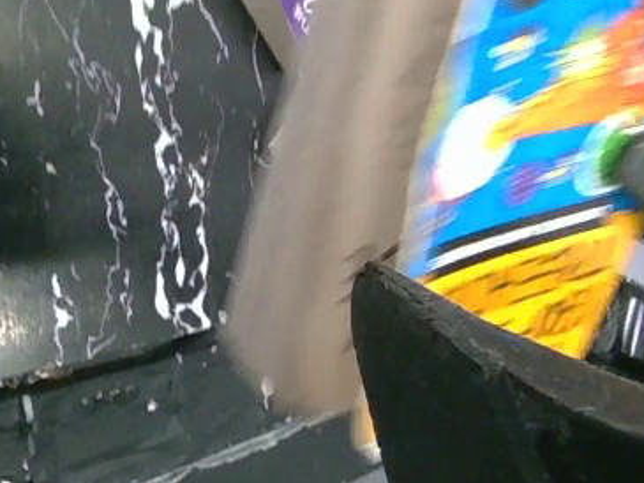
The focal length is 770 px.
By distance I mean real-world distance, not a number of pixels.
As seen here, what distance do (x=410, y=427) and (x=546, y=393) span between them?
4.1cm

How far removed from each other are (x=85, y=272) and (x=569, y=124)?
0.240 metres

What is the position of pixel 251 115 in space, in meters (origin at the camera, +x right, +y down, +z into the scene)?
(-0.043, -0.077, 0.463)

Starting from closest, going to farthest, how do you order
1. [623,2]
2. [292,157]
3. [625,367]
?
[292,157]
[623,2]
[625,367]

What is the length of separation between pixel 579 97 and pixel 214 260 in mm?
258

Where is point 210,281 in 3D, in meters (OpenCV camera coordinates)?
(-0.064, 0.023, 0.441)

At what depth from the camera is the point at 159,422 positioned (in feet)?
1.363

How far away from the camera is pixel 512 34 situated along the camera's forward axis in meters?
0.198

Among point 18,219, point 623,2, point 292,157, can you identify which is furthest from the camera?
point 18,219

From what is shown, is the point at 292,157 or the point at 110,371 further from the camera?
the point at 110,371

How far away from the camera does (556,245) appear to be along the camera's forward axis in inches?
9.98

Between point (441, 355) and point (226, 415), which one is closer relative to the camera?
point (441, 355)

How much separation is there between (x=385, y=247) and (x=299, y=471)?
1.097 ft

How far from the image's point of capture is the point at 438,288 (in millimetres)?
226

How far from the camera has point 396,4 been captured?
17.5 cm

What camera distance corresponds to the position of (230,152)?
0.451 meters

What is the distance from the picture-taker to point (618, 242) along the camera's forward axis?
0.897 feet

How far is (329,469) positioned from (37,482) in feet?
0.727

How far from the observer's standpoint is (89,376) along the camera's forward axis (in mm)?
378

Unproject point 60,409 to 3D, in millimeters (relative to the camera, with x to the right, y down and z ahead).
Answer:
(-128, 84, 366)

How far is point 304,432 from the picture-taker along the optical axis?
0.507 m

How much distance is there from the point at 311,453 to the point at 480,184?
0.335 meters

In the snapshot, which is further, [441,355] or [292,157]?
[292,157]
